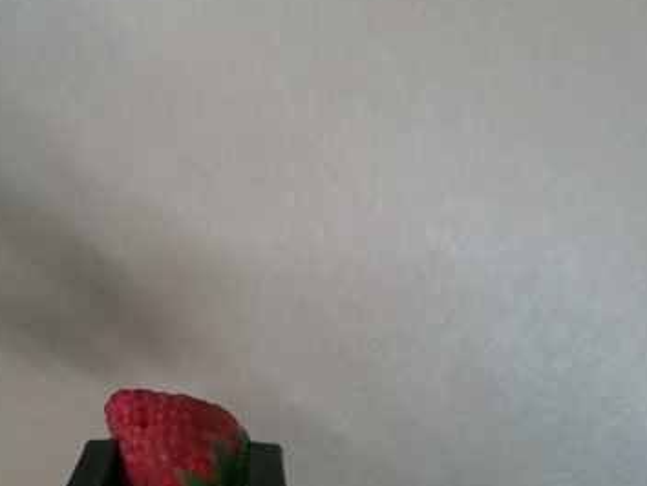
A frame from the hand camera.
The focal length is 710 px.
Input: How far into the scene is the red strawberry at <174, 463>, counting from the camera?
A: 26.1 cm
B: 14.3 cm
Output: B
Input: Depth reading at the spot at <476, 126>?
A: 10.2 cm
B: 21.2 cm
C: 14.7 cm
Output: B
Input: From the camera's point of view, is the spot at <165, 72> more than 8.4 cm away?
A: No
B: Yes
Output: B
